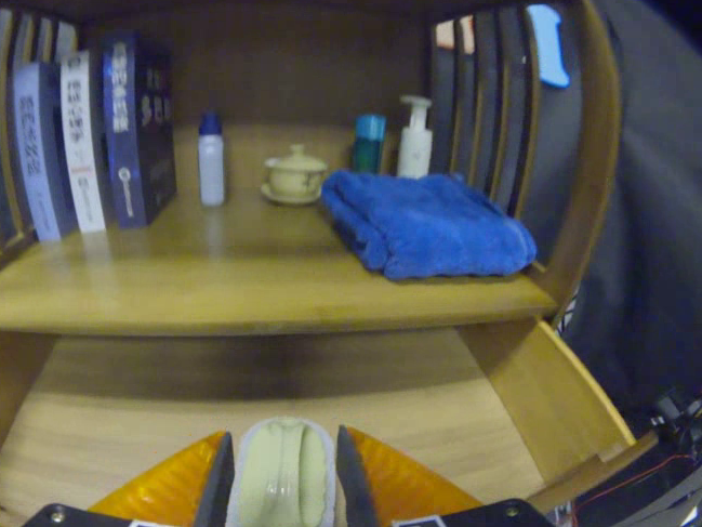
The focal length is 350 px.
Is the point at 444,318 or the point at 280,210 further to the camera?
the point at 280,210

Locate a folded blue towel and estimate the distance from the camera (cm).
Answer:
[429, 224], 28.2 cm

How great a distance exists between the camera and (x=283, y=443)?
0.769 feet

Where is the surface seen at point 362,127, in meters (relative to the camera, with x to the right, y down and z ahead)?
(0.022, -0.203, 0.431)

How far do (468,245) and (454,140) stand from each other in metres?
0.245

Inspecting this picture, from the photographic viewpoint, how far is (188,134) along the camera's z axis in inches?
17.47

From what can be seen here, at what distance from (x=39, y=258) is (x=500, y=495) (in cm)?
50.4

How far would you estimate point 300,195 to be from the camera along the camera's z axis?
424 millimetres

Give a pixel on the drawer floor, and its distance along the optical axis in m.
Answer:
(105, 419), 0.223 m

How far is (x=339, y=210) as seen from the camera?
13.37 inches

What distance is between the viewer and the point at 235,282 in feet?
0.822

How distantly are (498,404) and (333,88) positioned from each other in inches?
20.10

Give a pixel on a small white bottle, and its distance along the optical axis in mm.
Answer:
[211, 160], 387 mm

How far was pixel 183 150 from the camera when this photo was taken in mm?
453

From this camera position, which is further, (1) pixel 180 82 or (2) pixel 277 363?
(1) pixel 180 82

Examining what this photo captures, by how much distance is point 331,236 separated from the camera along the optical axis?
35.7 centimetres

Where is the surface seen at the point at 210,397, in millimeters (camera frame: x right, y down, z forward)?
(-122, 136, 275)

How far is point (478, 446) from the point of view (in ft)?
0.865

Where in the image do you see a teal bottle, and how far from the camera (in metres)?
[368,143], 0.440 metres

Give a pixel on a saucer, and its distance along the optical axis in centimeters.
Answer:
[293, 200], 42.3 centimeters

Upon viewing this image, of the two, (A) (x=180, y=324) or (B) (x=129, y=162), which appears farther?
(B) (x=129, y=162)

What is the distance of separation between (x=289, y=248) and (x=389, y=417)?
197 millimetres

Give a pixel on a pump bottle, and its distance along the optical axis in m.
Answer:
[415,137], 0.455 m
